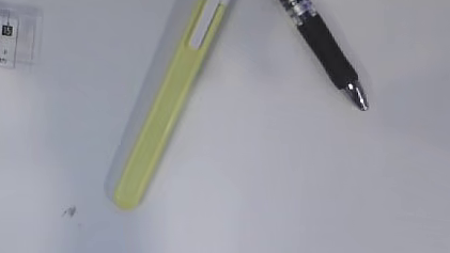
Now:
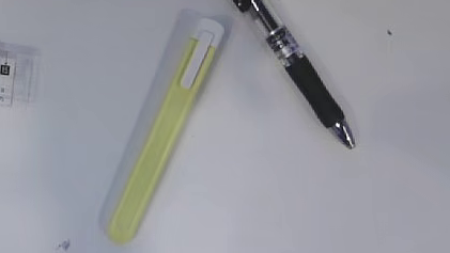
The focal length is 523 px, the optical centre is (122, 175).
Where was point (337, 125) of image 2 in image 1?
[350, 86]
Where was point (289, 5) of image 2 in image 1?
out of view
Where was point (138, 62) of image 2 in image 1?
[144, 22]
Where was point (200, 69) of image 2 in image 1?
[209, 29]
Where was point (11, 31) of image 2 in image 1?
out of view
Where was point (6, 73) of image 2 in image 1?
[9, 34]
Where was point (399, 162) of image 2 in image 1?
[413, 125]
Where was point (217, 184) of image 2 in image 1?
[225, 148]
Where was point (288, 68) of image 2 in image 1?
[300, 27]
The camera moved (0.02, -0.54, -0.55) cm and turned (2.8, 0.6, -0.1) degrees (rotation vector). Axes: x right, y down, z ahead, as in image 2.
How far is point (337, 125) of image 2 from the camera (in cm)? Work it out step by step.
Match in image 1: (350, 86)
Lens distortion: small
Corrected for the turn = (350, 86) rotated by (-2.8, -0.6, 0.1) degrees = (342, 113)
Parallax in y = 113 − 125 = -12 px
Pixels from centre = 113 − 175 = -62 px
Depth = (focal length × move down − pixels from centre × move ahead) ÷ parallax = (523 × (-0.54) − (-62) × (-0.55)) ÷ (-12) = (-282.42 − 34.1) ÷ (-12) = -316.52 ÷ (-12) = 26.4 cm
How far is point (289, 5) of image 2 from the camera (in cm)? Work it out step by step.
Match in image 1: out of view, so can't triangulate
Depth by eye ≈ 27.2 cm
